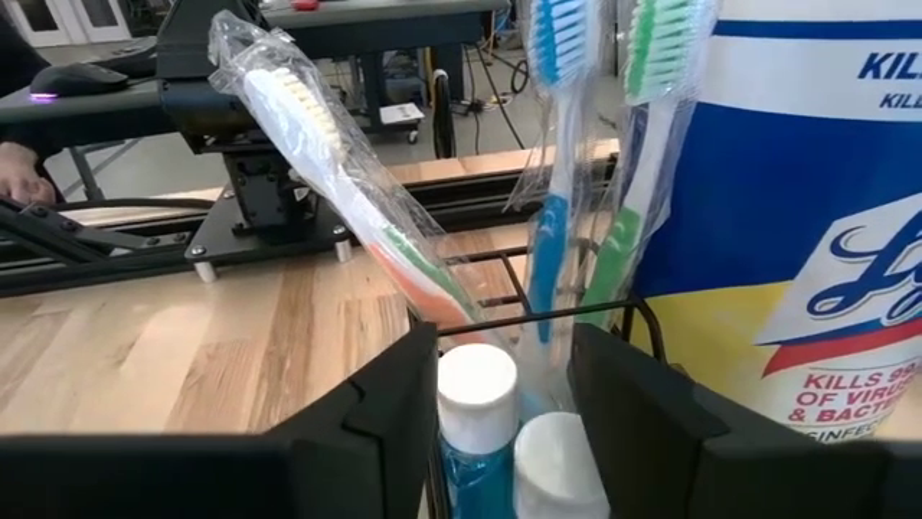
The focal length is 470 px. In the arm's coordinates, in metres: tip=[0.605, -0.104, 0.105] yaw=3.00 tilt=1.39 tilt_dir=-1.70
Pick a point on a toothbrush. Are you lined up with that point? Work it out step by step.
Toothbrush: at (293, 114)
Where the gripper would land if lowered straight down: (505, 370)
Offset right in the image ≈ -0.054 m
Offset up in the image ≈ 0.049 m
Image right, in the arm's axes = (cos(yaw), sin(yaw)) = (cos(3.00), sin(3.00)) = (-0.990, 0.141)
Image up, in the arm's axes = (-sin(yaw), cos(yaw)) = (-0.141, -0.990)
Move = offset right × image right + offset up × image up = -0.054 × (-0.990, 0.141) + 0.049 × (-0.141, -0.990) = (0.047, -0.056) m
New position = tip + move = (0.605, -0.104) + (0.047, -0.056) = (0.652, -0.160) m
Distance to move = √(0.047² + (-0.056)²) = 0.073 m
Lined up (within 0.02 m)? 0.073 ≥ 0.02, so no
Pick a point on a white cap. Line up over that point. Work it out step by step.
White cap: at (479, 415)
Where the gripper would land if lowered straight down: (505, 370)
Offset right in the image ≈ -0.007 m
Offset up in the image ≈ -0.010 m
Image right, in the arm's axes = (cos(yaw), sin(yaw)) = (cos(3.00), sin(3.00)) = (-0.990, 0.141)
Image up, in the arm's axes = (-sin(yaw), cos(yaw)) = (-0.141, -0.990)
Move = offset right × image right + offset up × image up = -0.007 × (-0.990, 0.141) + (-0.010) × (-0.141, -0.990) = (0.008, 0.009) m
New position = tip + move = (0.605, -0.104) + (0.008, 0.009) = (0.613, -0.095) m
Distance to move = √(0.008² + 0.009²) = 0.012 m
Lined up before moving (within 0.02 m)? 0.012 < 0.02, so yes
